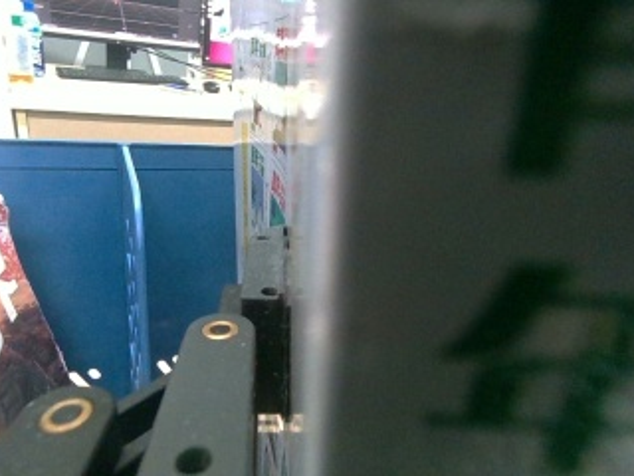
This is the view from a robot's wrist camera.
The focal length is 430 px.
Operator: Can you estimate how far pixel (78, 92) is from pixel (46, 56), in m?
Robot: Best guess: 0.572 metres.
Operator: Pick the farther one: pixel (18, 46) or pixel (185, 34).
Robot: Farther: pixel (185, 34)
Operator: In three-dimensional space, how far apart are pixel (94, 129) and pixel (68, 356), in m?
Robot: The distance is about 1.181 metres.
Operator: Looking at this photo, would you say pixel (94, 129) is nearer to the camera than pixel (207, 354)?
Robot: no
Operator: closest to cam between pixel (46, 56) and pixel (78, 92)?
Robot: Pixel (78, 92) is in front.
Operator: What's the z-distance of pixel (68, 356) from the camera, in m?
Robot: About 0.231 metres.
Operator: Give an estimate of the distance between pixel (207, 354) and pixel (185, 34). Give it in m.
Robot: Just about 1.765 metres.
